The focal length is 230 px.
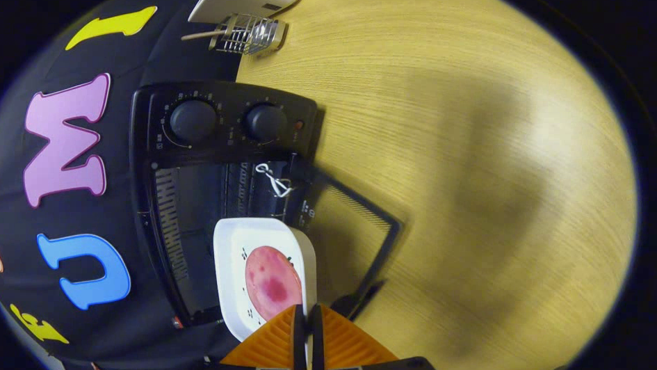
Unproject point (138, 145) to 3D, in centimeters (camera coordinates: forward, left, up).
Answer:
(12.2, 13.6, 4.1)

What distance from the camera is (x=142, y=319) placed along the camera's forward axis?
0.475 meters

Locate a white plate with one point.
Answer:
(233, 248)

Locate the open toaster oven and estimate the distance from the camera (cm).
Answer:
[220, 130], 16.1 cm

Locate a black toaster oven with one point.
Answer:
(220, 165)

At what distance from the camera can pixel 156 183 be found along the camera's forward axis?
0.149 meters

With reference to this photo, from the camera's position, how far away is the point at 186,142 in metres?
0.145

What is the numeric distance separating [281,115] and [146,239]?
0.583 ft

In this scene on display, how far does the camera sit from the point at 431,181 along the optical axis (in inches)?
6.66

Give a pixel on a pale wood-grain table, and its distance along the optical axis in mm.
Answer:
(471, 165), 144 mm

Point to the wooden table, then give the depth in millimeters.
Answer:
(484,130), 133 millimeters

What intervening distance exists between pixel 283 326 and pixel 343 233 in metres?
0.147

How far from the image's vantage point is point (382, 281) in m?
0.207

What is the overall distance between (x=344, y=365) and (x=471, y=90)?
0.208 meters

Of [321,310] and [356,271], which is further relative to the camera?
[356,271]

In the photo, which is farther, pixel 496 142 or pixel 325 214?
pixel 325 214

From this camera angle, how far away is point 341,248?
242mm

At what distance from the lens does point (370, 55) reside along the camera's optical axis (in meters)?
0.183

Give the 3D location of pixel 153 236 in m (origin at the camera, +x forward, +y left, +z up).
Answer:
(0.160, 0.161, -0.049)

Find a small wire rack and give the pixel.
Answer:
[247,34]

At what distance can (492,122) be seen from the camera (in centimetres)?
12.7

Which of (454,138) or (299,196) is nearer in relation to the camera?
(454,138)

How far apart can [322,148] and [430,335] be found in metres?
0.253
